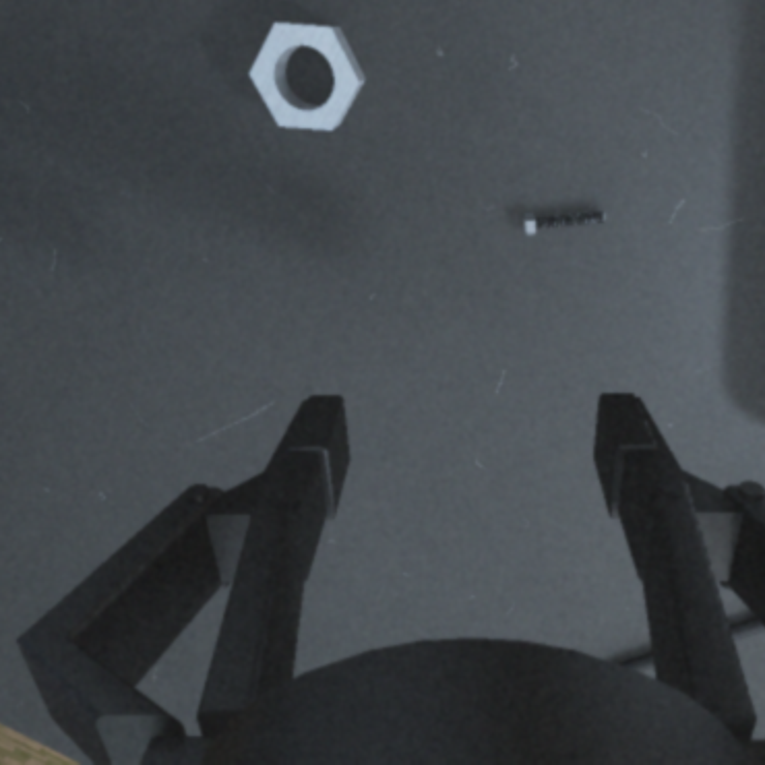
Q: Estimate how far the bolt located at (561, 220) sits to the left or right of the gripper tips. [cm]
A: right 2.8 centimetres
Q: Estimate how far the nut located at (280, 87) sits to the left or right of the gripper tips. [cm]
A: left 5.3 centimetres
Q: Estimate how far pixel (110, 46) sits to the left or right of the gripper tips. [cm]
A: left 10.3 centimetres
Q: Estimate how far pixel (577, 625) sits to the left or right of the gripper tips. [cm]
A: right 4.9 centimetres
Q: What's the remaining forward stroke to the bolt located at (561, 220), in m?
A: about 0.063 metres
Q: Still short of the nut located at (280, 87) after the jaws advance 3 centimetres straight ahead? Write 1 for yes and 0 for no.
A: 1
